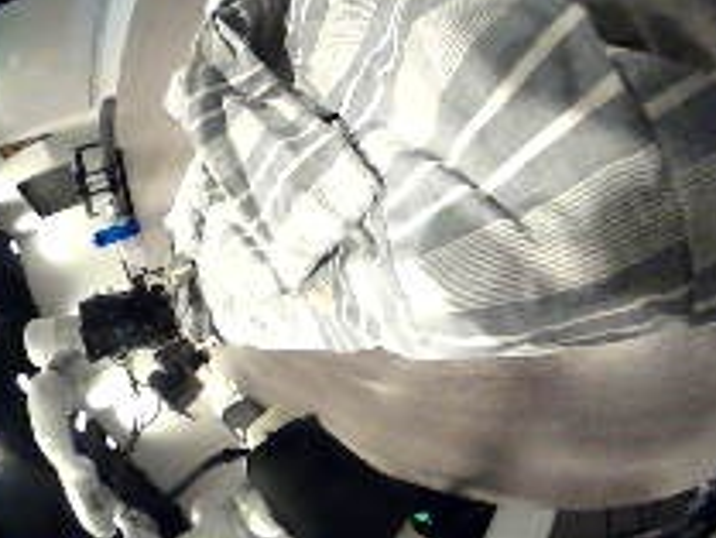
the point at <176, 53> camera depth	0.240 meters.
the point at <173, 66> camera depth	0.258 meters.
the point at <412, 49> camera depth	0.060 meters.
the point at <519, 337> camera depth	0.075 meters.
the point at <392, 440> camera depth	0.279 meters.
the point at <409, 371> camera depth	0.202 meters.
